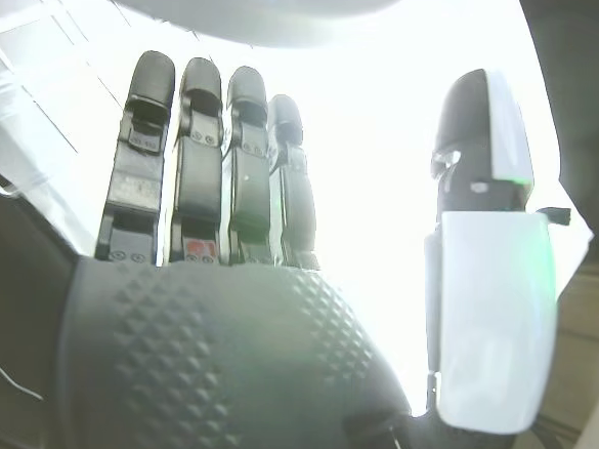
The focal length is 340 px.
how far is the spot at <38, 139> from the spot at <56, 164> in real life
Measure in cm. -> 3.0
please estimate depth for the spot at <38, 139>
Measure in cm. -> 39.3
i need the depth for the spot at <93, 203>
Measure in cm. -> 42.2
